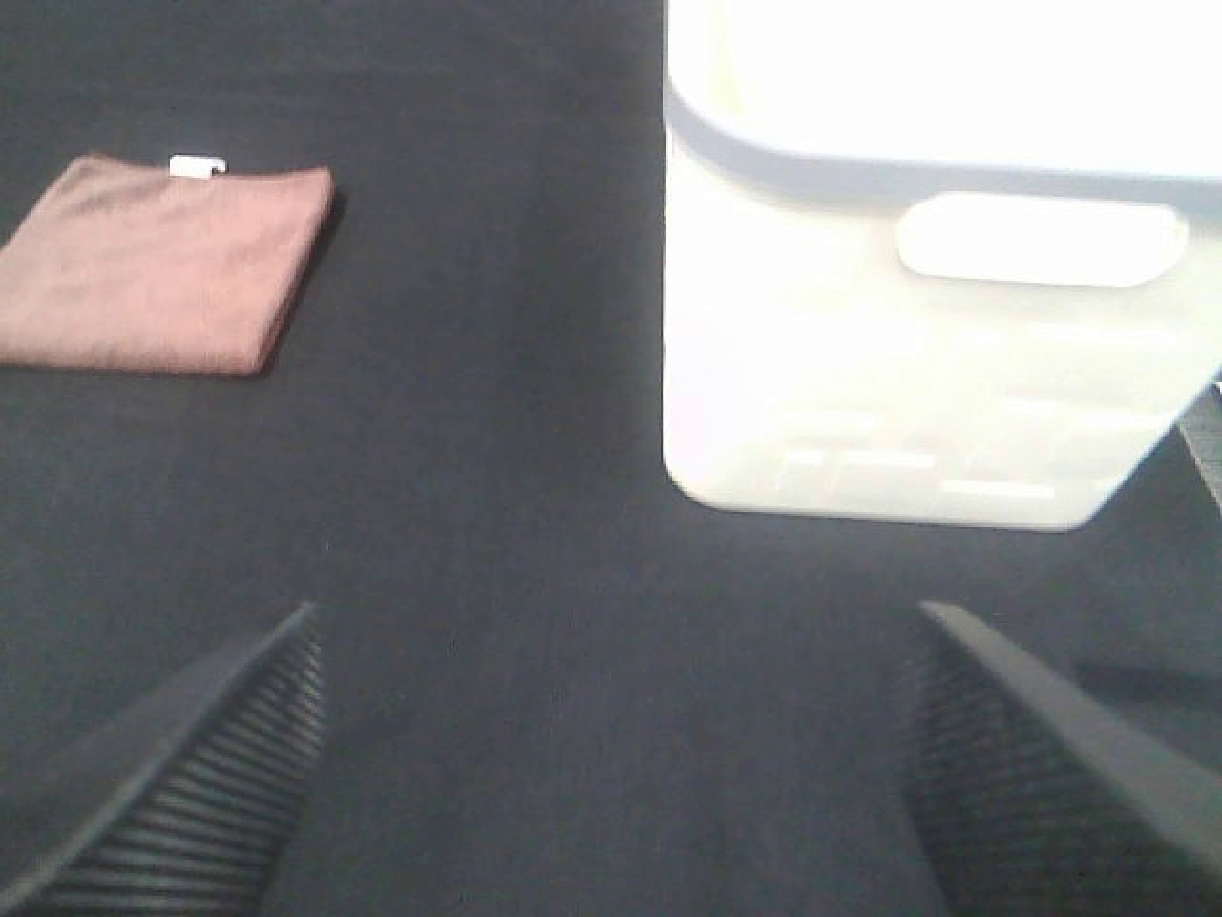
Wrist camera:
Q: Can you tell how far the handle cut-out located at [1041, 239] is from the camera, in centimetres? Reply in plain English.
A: The handle cut-out located at [1041, 239] is at a depth of 32.0 centimetres.
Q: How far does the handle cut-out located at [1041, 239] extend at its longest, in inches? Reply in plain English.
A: Measured along its longest side, the handle cut-out located at [1041, 239] is about 3.8 inches.
